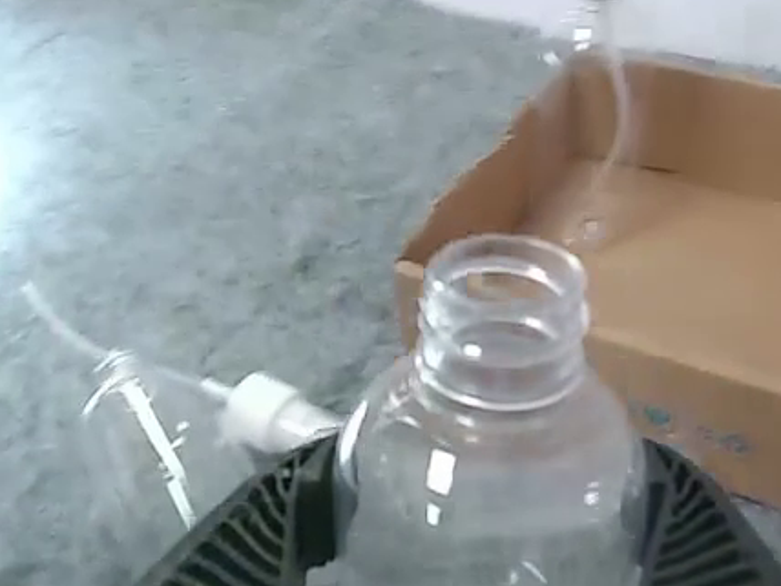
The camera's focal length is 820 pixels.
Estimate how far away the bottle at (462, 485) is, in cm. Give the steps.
Real span ≈ 4.4 cm
Edge pixels: (336, 485), (645, 485)
Span in pixels = 645 - 336 = 309 px
Distance = focal length * real span / span in pixels = 820 * 4.4 / 309 = 11.7 cm
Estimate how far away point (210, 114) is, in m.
0.475
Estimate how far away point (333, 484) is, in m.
0.121
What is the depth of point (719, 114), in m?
0.394
